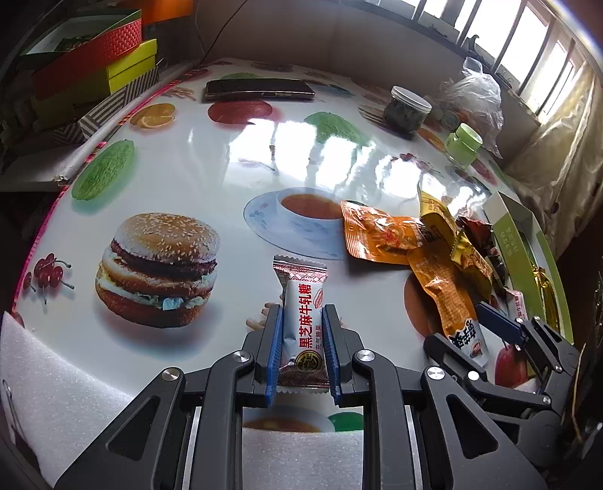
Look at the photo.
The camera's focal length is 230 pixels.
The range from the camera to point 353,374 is 2.9 inches.
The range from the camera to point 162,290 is 5.0 inches.
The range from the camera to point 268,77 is 13.1 inches.
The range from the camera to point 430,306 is 6.2 inches.
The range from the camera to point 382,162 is 9.4 inches.
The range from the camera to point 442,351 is 4.8 inches.
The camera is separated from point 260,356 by 3.1 inches.
